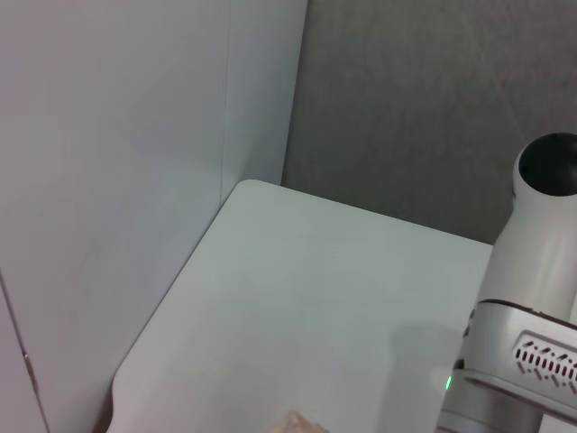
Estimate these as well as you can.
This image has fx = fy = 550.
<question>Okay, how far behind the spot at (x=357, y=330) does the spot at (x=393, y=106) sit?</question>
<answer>Estimated 37.5 cm.</answer>
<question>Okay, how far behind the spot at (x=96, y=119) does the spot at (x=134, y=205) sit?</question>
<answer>Estimated 10.1 cm.</answer>
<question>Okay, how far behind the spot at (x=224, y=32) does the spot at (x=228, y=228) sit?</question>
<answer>Estimated 15.1 cm.</answer>
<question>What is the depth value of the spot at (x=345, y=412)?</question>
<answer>56.1 cm from the camera.</answer>
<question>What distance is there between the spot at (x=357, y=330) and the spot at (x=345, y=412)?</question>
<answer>About 10.5 cm apart.</answer>
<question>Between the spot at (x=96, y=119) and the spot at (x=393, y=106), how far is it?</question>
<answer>Around 72.0 cm, point to point.</answer>
